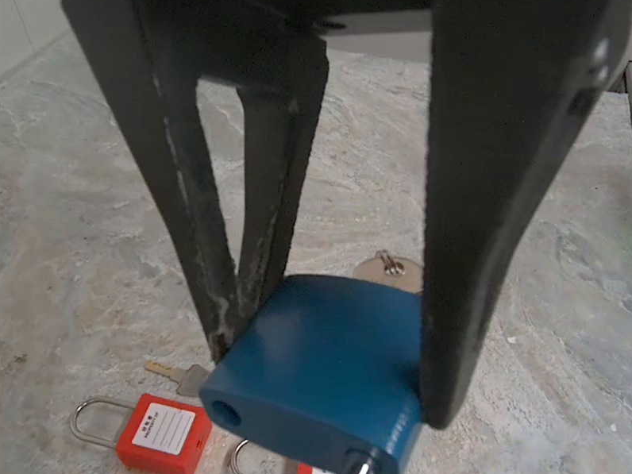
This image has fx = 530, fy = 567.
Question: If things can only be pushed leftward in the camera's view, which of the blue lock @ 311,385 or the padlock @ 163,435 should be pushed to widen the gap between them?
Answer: The padlock

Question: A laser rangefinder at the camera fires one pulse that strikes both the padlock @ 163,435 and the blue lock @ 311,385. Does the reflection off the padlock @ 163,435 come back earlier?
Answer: No

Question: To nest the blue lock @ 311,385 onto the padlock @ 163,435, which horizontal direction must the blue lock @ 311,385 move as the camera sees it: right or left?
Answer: Left

